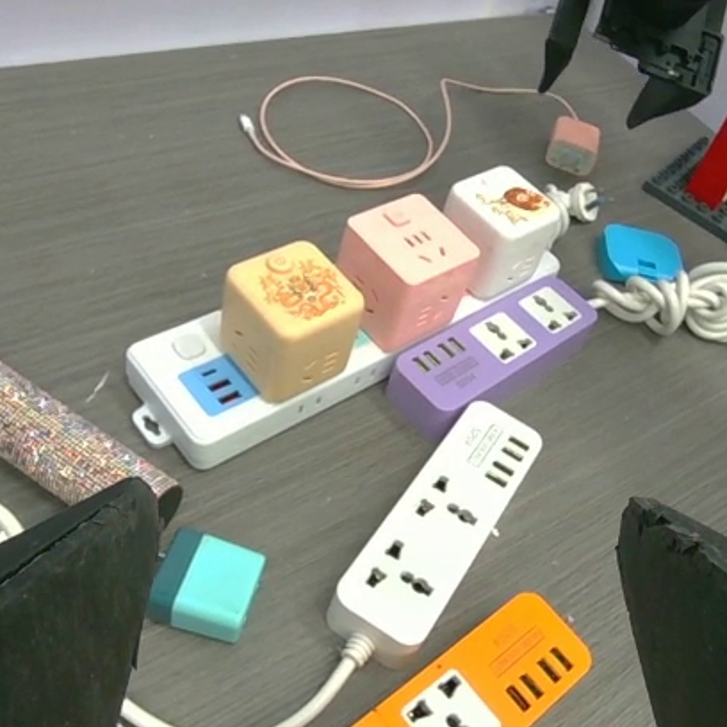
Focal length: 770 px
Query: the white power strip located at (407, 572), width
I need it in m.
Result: 0.048 meters
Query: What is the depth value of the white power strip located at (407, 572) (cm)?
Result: 37.6 centimeters
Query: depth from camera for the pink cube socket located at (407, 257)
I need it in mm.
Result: 427 millimeters
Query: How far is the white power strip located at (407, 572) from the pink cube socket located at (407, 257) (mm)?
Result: 172 millimeters
